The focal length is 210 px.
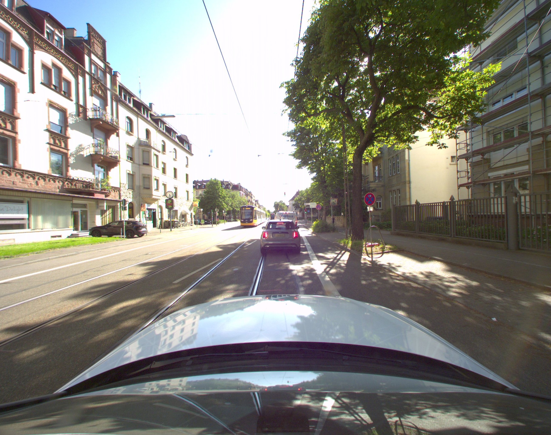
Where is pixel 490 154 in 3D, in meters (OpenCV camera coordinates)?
(14.13, -4.09, 13.78)

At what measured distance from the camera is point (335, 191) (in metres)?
23.1

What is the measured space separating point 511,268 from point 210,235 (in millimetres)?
18258

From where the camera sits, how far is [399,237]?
1255 cm

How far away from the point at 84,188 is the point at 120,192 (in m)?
4.56

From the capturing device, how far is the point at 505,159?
13.0 metres

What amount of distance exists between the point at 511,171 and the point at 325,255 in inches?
535

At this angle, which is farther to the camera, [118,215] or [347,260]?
[118,215]

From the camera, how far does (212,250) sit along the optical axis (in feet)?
31.9

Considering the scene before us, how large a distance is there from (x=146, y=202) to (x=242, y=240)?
822 inches

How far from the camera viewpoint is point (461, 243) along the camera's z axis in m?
9.32

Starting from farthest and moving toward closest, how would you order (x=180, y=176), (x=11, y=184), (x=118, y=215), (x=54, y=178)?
(x=180, y=176), (x=118, y=215), (x=54, y=178), (x=11, y=184)

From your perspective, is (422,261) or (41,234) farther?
(41,234)

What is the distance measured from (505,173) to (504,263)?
11.4 m

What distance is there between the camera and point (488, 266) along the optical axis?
5.55 metres

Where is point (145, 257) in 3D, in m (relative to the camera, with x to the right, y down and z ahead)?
(-5.57, 1.70, 8.59)

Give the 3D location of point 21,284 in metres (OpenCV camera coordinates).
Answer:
(-6.64, 1.74, 5.30)

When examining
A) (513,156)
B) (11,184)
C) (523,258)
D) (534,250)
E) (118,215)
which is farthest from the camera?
(118,215)

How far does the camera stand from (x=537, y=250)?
690 centimetres

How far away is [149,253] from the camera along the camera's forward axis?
9.57m

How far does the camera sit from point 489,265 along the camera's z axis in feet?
18.4

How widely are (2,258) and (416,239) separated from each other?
19841 millimetres
